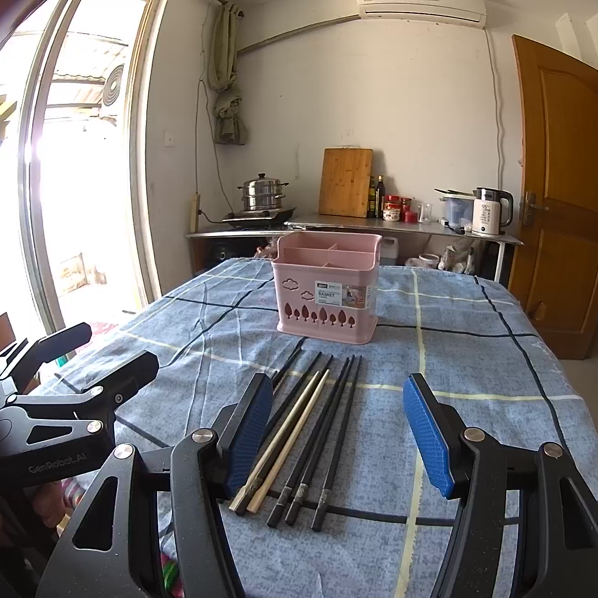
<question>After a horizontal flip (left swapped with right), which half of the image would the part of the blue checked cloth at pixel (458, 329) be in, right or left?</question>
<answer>left</answer>
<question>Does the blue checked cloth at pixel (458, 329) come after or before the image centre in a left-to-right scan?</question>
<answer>after</answer>
